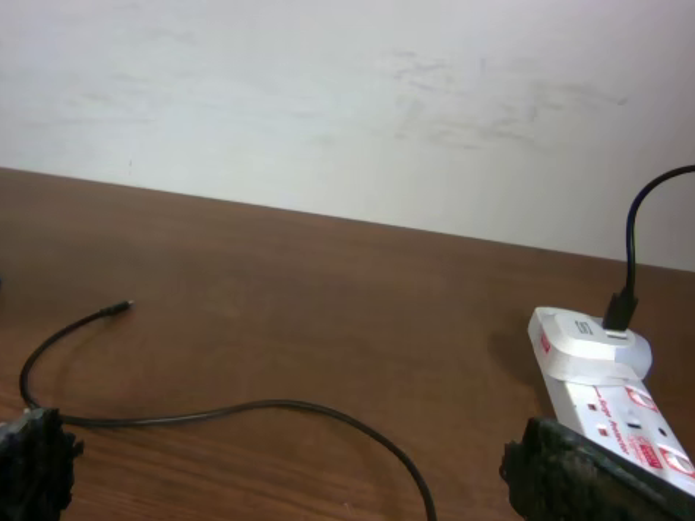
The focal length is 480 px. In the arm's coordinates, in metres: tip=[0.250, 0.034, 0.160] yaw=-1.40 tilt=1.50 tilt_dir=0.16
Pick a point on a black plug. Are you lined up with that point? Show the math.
Black plug: pixel (619, 310)
Going straight down, the gripper lands: below the picture
Offset right in the picture ≈ 0.238 m
Offset up in the picture ≈ 0.215 m
Picture right, in the arm's axes = (cos(yaw), sin(yaw)) = (cos(-1.40), sin(-1.40)) = (0.170, -0.985)
Picture up, in the arm's axes = (-sin(yaw), cos(yaw)) = (0.985, 0.170)
Move = offset right × picture right + offset up × picture up = 0.238 × (0.170, -0.985) + 0.215 × (0.985, 0.170) = (0.252, -0.198) m
Target = tip + move = (0.250, 0.034) + (0.252, -0.198) = (0.502, -0.164) m
Distance to move = √(0.252² + (-0.198)²) = 0.320 m
Lined up (within 0.02 m)? 0.320 ≥ 0.02, so no
